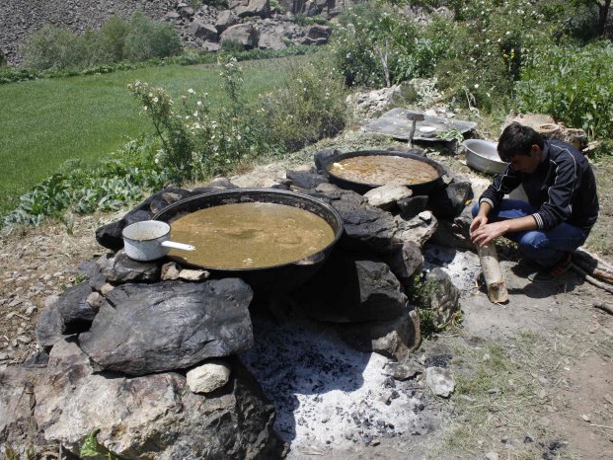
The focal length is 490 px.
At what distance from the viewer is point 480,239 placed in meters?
3.90

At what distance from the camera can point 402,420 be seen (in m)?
3.12

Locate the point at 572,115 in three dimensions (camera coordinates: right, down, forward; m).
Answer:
(4.08, -1.77, 7.52)

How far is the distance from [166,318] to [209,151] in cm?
508

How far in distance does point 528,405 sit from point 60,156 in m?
10.6

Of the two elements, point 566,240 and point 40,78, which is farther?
point 40,78

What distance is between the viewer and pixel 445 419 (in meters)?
3.12

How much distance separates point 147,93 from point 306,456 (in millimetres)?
5493

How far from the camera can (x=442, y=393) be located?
3.29 metres

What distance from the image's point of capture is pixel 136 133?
39.8 feet

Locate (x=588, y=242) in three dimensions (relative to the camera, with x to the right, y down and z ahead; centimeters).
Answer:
(290, 13, 502)

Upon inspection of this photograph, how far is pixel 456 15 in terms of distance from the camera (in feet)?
44.8

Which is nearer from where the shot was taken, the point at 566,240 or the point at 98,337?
the point at 98,337

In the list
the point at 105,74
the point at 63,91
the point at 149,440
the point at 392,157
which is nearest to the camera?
the point at 149,440

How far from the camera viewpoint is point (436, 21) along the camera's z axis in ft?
40.8

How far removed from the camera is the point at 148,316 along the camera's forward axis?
8.88 ft

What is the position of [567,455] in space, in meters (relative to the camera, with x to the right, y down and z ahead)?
(1.51, 1.31, 2.84)

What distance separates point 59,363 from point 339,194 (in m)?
2.45

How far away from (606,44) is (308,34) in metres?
31.6

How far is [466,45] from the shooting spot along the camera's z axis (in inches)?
416

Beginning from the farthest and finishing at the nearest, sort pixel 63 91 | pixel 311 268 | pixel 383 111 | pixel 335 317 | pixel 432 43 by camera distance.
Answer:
1. pixel 63 91
2. pixel 432 43
3. pixel 383 111
4. pixel 335 317
5. pixel 311 268

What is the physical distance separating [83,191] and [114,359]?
4490 millimetres

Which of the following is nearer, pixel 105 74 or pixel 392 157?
pixel 392 157
